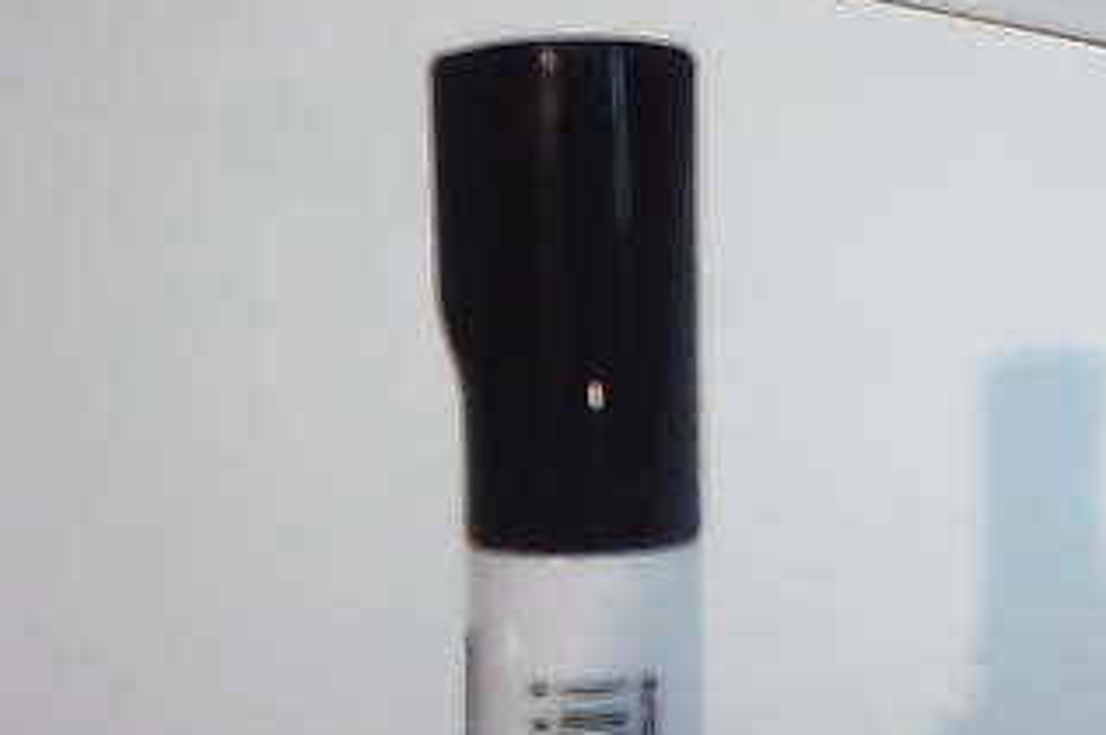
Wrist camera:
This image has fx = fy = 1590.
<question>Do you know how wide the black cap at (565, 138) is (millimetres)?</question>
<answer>About 16 mm, judging by the image.</answer>
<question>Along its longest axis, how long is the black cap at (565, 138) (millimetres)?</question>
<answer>It's 31 mm long.</answer>
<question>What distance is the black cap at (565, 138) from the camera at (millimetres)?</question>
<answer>97 mm or so.</answer>
